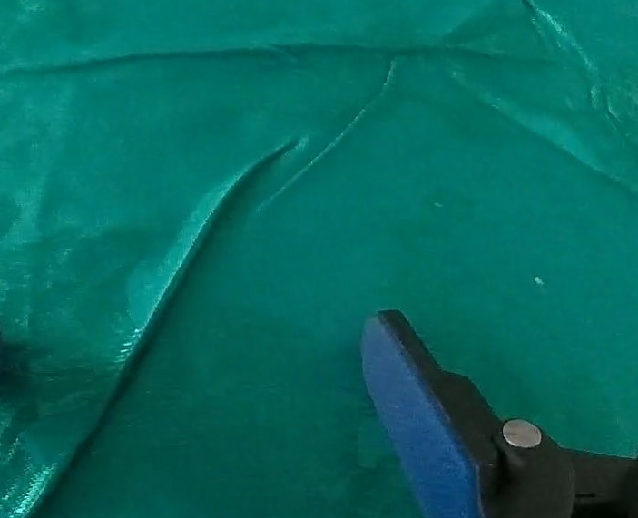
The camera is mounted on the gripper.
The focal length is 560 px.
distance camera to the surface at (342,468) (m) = 0.117
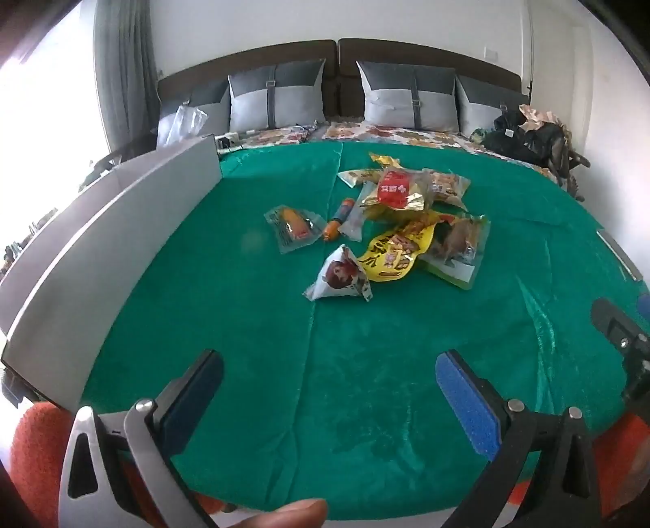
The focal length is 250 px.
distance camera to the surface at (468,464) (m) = 0.106
